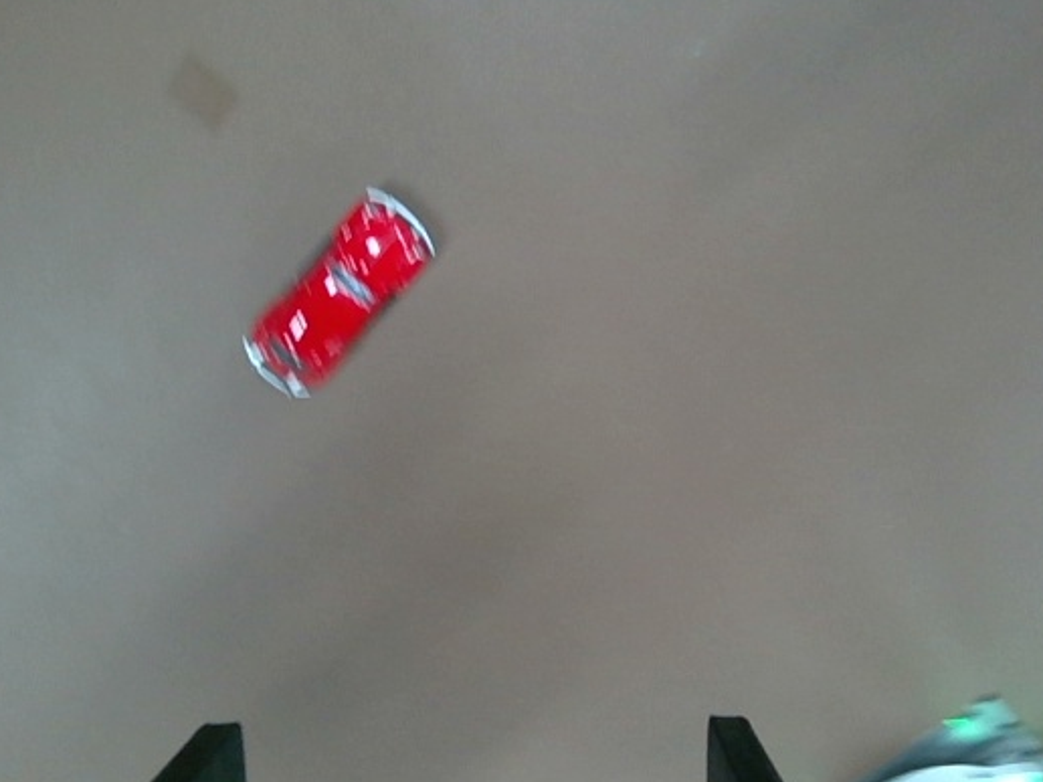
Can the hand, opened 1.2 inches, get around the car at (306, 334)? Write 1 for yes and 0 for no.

0

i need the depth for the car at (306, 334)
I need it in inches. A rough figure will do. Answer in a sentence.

The range from the camera to the car at (306, 334) is 16 inches.

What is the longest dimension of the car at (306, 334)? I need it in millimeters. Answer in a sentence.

Lengthwise, the car at (306, 334) comes in at around 122 millimeters.

